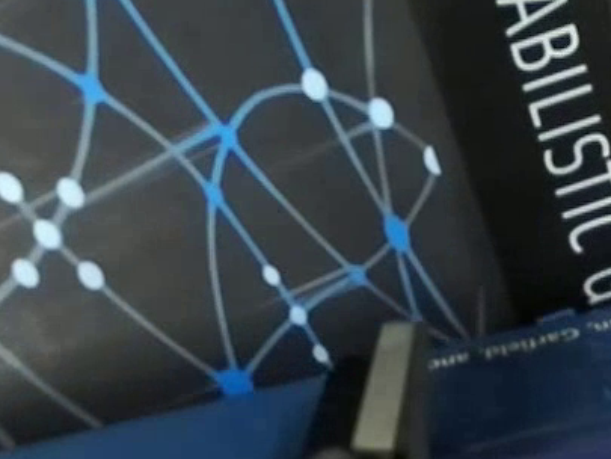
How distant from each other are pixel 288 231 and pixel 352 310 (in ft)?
0.060

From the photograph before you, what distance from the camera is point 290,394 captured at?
6.97 inches

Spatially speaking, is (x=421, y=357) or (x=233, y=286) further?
(x=233, y=286)

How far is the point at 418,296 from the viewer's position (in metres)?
0.180

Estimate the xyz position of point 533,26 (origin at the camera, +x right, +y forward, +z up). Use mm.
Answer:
(36, 161, 32)

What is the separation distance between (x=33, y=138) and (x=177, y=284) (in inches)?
1.28

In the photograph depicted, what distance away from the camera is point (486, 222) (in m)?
0.174

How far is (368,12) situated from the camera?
162mm

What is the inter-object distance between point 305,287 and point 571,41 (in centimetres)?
6.1

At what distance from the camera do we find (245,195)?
6.89 inches

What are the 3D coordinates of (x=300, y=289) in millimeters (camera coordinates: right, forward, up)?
(0, 181, -10)

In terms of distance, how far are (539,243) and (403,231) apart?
2.4 cm

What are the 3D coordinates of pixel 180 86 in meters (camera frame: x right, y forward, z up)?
(-0.019, 0.168, 0.022)

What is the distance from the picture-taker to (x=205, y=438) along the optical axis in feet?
0.563

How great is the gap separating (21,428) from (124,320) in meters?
0.028

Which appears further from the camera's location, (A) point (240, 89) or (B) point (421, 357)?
(A) point (240, 89)

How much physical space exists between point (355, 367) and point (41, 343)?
0.215ft

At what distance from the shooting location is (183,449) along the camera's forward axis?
0.170 m

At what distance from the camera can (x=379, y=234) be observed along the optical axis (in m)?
0.176

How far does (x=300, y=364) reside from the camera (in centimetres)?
18.6
